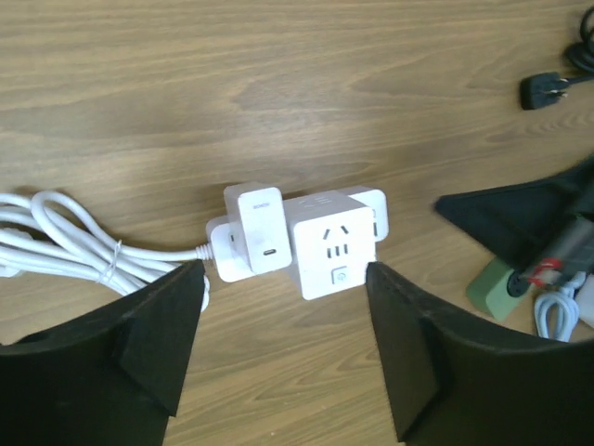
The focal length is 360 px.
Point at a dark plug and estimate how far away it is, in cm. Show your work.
Location: (541, 90)
Edge pixels: (520, 96), (569, 83)
Apparent span = sqrt((569 - 520)**2 + (96 - 83)**2) = 51 px
Physical span ~ 5.2 cm
Depth = focal length * physical span / apparent span = 360 * 5.2 / 51 = 36.7 cm
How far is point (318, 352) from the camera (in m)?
0.374
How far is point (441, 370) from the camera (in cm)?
7.6
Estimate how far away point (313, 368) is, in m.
0.375
